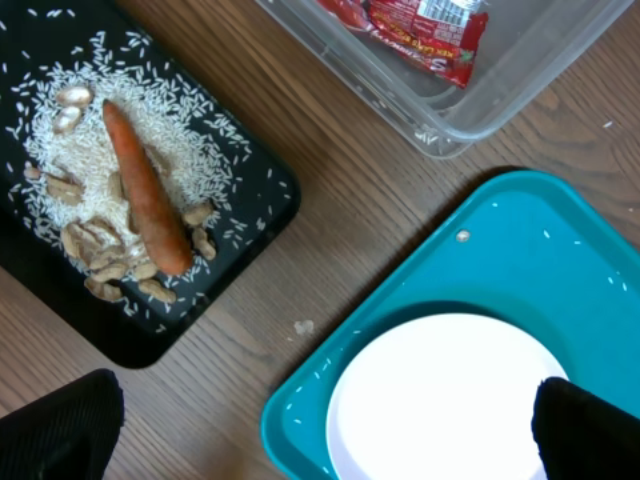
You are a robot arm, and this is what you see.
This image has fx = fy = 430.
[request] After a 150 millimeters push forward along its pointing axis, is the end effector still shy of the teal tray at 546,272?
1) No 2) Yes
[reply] 2)
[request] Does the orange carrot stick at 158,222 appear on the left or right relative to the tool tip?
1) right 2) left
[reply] 2)
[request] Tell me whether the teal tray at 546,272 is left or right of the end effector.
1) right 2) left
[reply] 1)
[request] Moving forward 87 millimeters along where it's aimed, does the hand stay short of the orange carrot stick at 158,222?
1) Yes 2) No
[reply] 1)
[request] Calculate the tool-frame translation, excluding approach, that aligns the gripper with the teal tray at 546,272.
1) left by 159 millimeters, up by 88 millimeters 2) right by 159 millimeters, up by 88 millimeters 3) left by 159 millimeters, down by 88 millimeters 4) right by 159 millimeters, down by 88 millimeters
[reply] 4)
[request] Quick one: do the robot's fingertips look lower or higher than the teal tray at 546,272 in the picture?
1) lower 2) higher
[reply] 1)
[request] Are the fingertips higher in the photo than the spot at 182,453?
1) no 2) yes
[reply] 2)
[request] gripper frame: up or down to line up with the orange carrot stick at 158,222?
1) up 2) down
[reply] 2)
